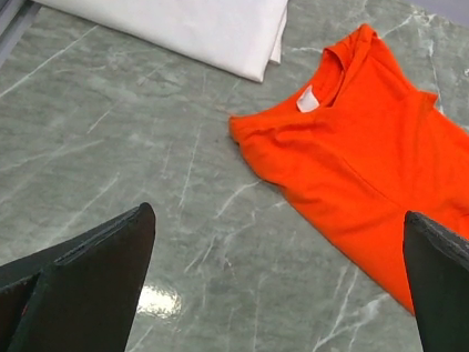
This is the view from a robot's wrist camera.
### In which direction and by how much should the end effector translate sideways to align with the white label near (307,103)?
right by 0.7 inches

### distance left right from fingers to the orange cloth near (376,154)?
right by 3.6 inches

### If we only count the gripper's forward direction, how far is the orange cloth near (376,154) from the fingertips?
approximately 9.2 inches

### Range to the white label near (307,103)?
approximately 18.8 inches

